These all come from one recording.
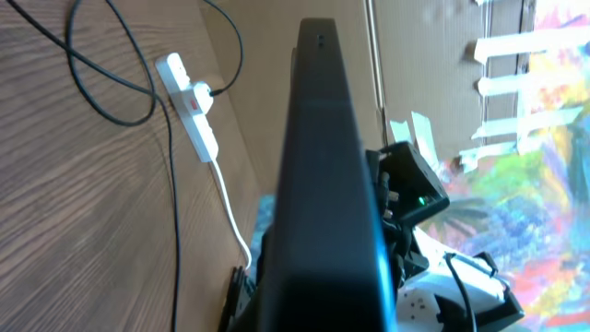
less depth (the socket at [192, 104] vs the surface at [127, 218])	surface at [127, 218]
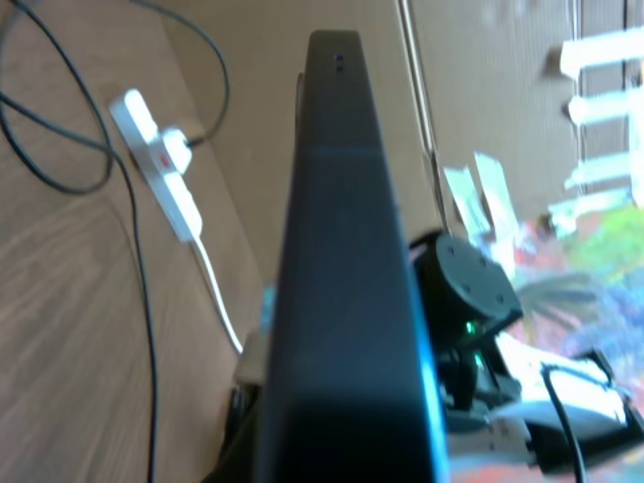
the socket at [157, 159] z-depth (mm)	528
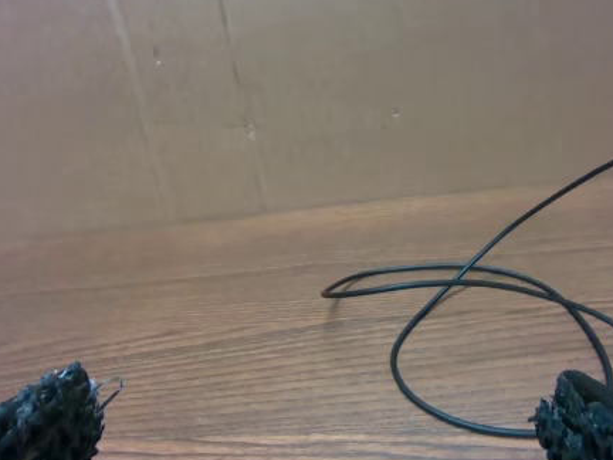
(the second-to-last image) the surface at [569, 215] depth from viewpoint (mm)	1004
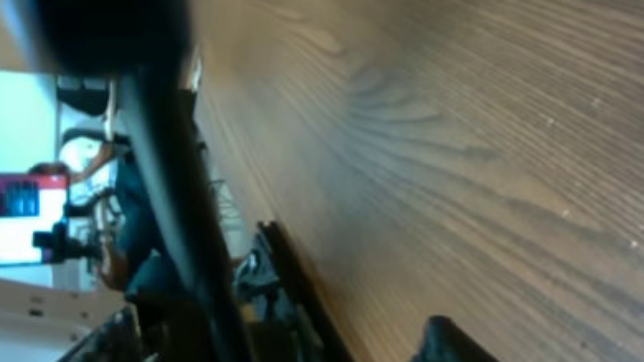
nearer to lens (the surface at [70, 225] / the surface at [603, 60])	surface at [603, 60]
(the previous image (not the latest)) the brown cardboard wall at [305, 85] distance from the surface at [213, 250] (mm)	235
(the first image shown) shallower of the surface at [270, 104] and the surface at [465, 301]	surface at [465, 301]
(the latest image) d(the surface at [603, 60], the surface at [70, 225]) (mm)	2599
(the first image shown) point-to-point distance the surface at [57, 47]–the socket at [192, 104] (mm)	220
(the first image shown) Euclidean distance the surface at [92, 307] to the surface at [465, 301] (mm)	448
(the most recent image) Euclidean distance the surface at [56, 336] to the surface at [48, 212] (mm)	2541
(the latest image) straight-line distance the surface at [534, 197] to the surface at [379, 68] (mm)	157
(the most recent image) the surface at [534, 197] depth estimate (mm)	260
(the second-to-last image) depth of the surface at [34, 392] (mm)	80
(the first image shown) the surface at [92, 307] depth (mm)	278
